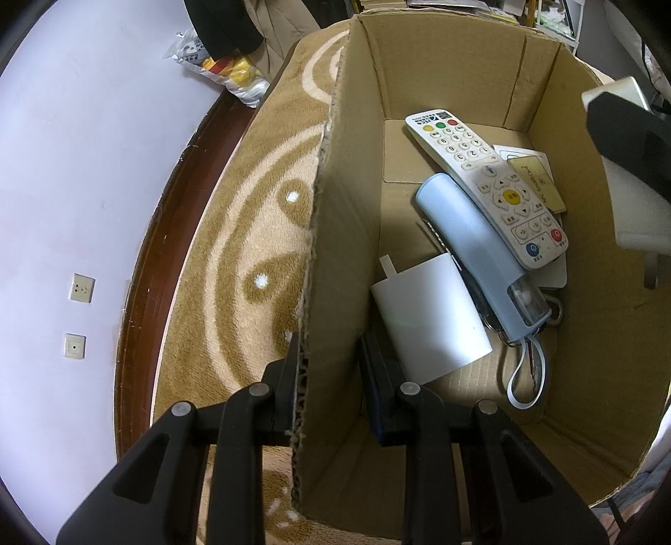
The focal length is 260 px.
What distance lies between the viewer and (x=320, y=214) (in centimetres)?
7.1

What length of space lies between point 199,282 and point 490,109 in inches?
11.91

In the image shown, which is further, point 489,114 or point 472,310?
point 489,114

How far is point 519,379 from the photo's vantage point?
12.6cm

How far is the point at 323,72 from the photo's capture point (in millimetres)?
257

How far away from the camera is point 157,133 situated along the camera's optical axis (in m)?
0.683

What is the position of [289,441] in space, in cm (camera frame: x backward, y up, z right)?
(-6.2, -4.8, -1.2)

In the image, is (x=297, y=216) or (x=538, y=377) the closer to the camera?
(x=538, y=377)

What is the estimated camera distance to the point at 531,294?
0.348ft

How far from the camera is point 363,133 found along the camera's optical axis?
0.383 feet

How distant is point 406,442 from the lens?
64 millimetres

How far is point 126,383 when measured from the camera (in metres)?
0.730

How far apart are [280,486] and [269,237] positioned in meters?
0.215

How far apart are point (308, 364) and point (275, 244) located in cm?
15.4

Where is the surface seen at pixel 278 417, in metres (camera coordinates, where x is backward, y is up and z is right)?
(-0.069, -0.044, -0.016)

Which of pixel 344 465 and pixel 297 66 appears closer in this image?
pixel 344 465

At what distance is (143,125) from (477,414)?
105.9cm
